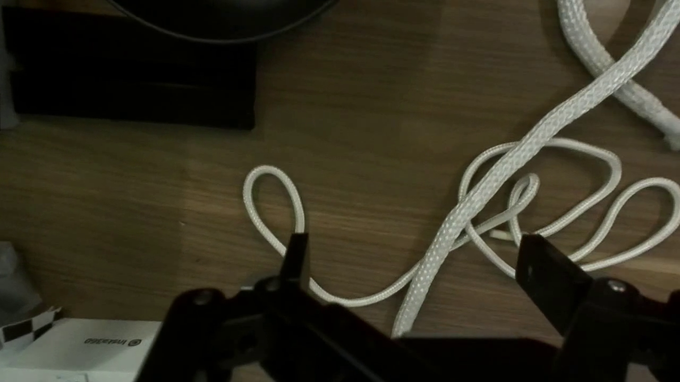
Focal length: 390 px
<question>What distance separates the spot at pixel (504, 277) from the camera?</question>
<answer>29.8 centimeters.</answer>
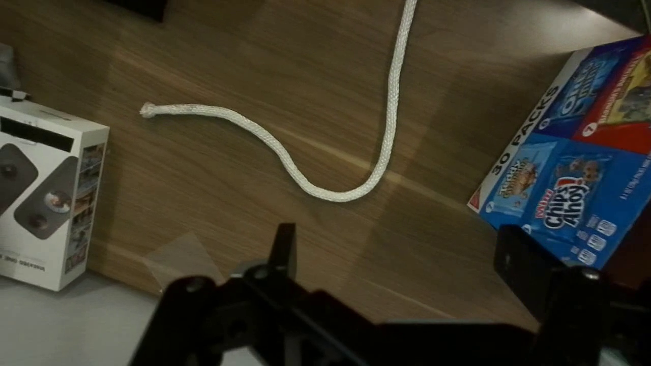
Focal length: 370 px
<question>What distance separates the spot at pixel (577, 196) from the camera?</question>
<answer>34.0 centimeters.</answer>
